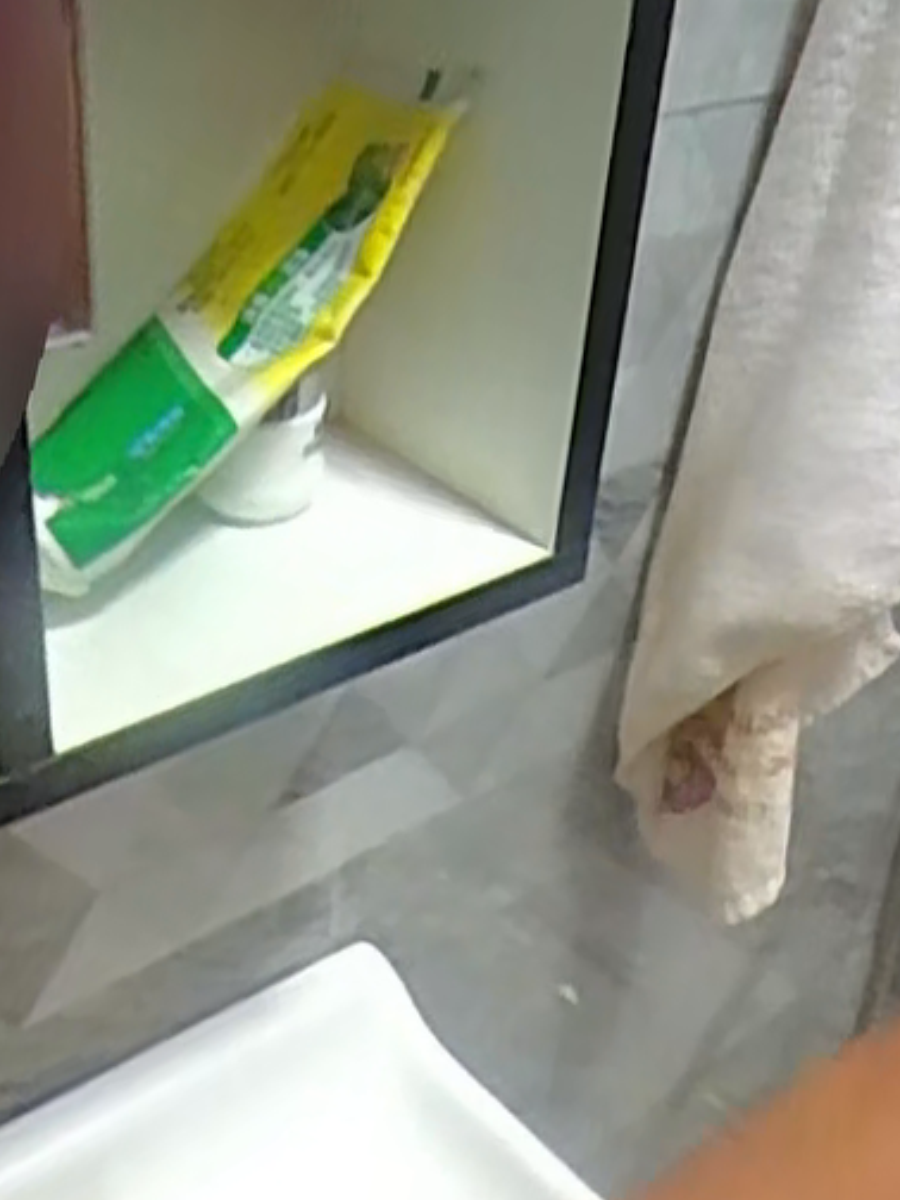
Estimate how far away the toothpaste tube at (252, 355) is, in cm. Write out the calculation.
Edges: (455, 103), (53, 594)
Physical span ≈ 17.4 cm
Span in pixels = √((455 - 53)² + (594 - 103)²) = 635 px
Focal length ≈ 1580 px
Distance = focal length · physical span / span in pixels = 1580 · 17.4 / 635 = 43.3 cm
